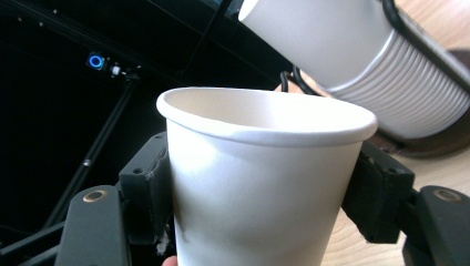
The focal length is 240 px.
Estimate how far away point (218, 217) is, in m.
0.07
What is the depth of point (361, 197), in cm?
8.0
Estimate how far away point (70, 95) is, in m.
1.27
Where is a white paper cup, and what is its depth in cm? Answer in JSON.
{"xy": [265, 145], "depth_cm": 5.5}
